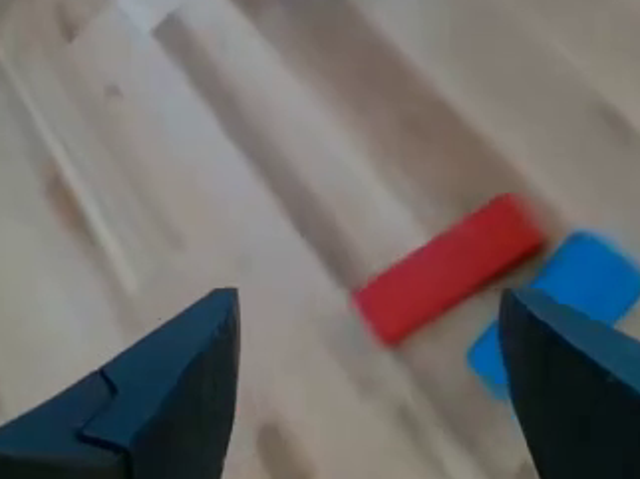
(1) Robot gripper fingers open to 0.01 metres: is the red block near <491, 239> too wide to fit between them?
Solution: Yes
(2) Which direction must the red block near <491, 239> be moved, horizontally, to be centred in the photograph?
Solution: left
